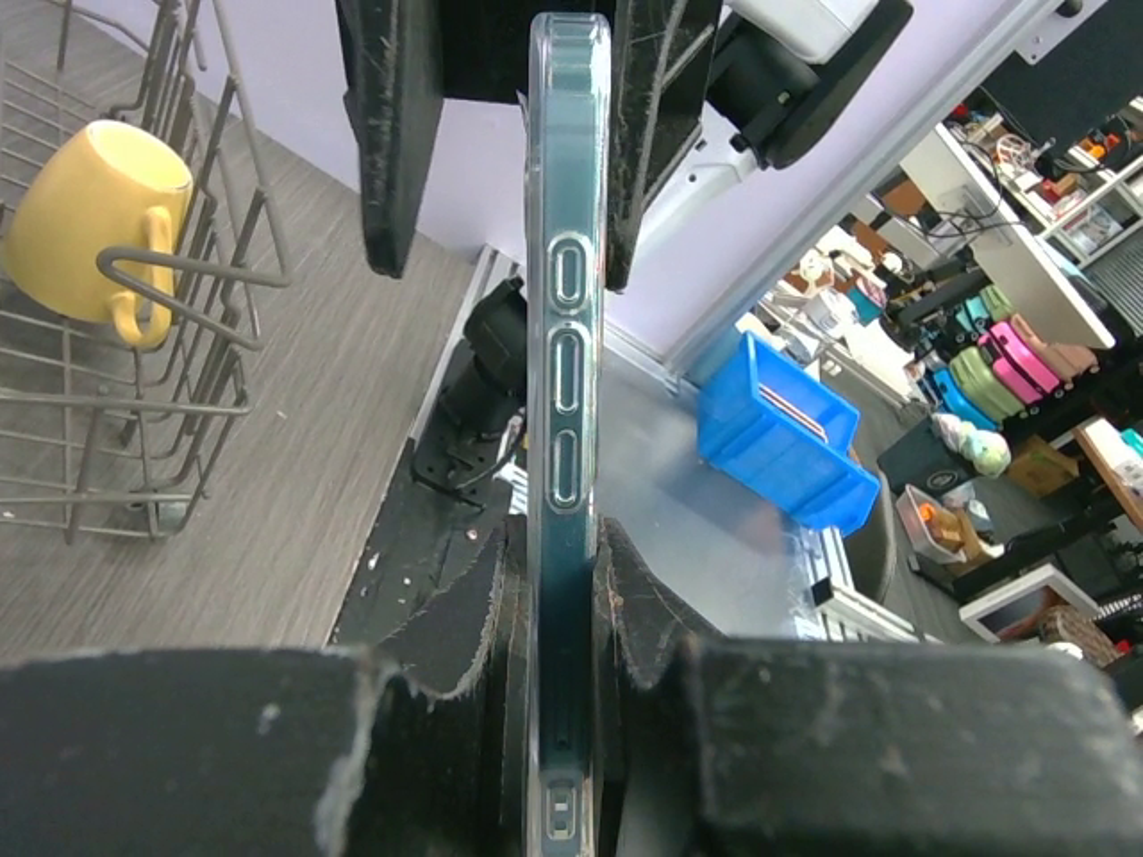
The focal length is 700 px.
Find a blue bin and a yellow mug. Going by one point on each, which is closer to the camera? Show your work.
Blue bin: pixel (808, 474), depth ~ 85.1 cm
Yellow mug: pixel (116, 186), depth ~ 38.7 cm
Depths: 38.7 < 85.1
Answer: yellow mug
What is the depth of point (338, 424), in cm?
56.6
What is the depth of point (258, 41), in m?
0.719
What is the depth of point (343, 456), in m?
0.549
